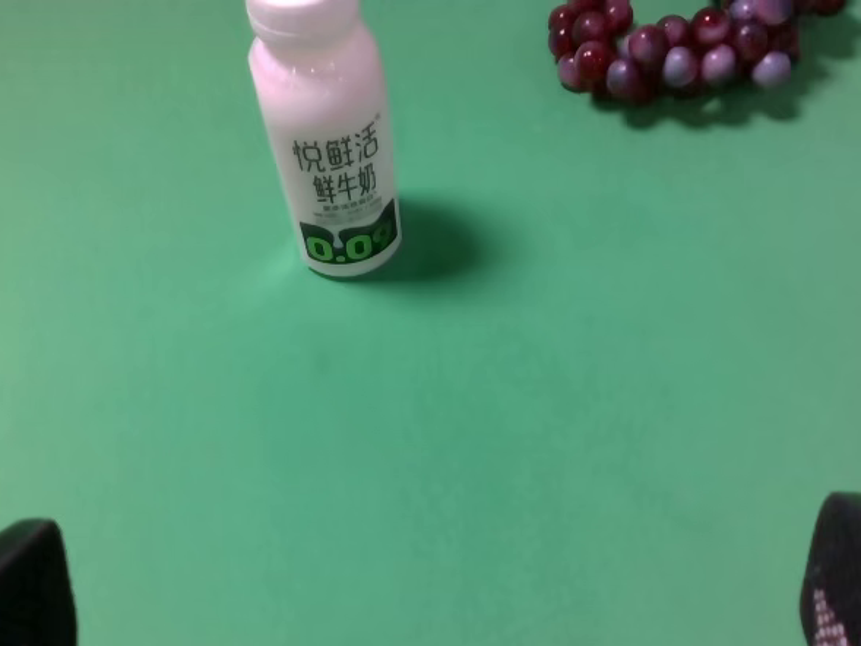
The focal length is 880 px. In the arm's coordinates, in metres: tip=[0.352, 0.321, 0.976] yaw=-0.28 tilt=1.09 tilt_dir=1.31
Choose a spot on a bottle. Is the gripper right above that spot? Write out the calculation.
Bottle: pixel (323, 139)
Spot straight below the gripper: below the picture
Error right in the picture ≈ -0.033 m
Error up in the picture ≈ 0.217 m
Picture right, in the arm's axes = (cos(yaw), sin(yaw)) = (cos(-0.28), sin(-0.28)) = (0.961, -0.276)
Picture up, in the arm's axes = (-sin(yaw), cos(yaw)) = (0.276, 0.961)
Move = error right × picture right + error up × picture up = -0.033 × (0.961, -0.276) + 0.217 × (0.276, 0.961) = (0.028, 0.218) m
New position = tip + move = (0.352, 0.321) + (0.028, 0.218) = (0.380, 0.539) m
Distance to move = √(0.028² + 0.218²) = 0.220 m
Lined up (within 0.02 m)? 0.220 ≥ 0.02, so no
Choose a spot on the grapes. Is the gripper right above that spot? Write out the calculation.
Grapes: pixel (686, 44)
Spot straight below the gripper: below the picture
Error right in the picture ≈ 0.128 m
Error up in the picture ≈ 0.319 m
Picture right, in the arm's axes = (cos(yaw), sin(yaw)) = (cos(-0.28), sin(-0.28)) = (0.961, -0.276)
Picture up, in the arm's axes = (-sin(yaw), cos(yaw)) = (0.276, 0.961)
Move = error right × picture right + error up × picture up = 0.128 × (0.961, -0.276) + 0.319 × (0.276, 0.961) = (0.211, 0.271) m
New position = tip + move = (0.352, 0.321) + (0.211, 0.271) = (0.563, 0.592) m
Distance to move = √(0.211² + 0.271²) = 0.343 m
Lined up (within 0.02 m)? 0.343 ≥ 0.02, so no
